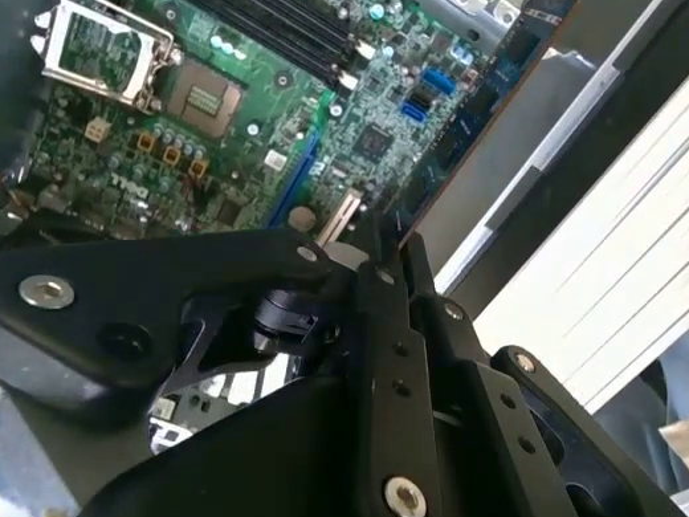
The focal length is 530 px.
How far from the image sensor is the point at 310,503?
0.066m

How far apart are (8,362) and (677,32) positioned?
21.5cm

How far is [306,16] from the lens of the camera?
1.035ft

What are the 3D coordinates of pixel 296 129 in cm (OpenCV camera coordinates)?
(-3.2, -8.7, 35.7)

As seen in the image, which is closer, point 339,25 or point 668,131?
point 339,25

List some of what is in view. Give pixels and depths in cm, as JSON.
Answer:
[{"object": "ram", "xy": [484, 94], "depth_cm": 13.7}]

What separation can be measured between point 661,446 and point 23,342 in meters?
0.998

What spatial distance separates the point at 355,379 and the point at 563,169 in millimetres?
158

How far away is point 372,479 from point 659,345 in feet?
1.665

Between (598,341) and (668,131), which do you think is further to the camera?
(598,341)

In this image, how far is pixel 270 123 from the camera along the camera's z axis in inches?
14.01

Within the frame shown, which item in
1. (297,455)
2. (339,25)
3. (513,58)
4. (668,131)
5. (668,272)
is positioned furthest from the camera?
(668,272)

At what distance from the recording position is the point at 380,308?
10.8 centimetres

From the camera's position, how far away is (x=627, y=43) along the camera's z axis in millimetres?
183

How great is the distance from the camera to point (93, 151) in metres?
0.368

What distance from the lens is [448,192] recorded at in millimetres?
337

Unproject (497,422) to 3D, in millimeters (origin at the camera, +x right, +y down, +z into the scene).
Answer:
(24, 26, 81)

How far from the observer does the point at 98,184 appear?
380 mm
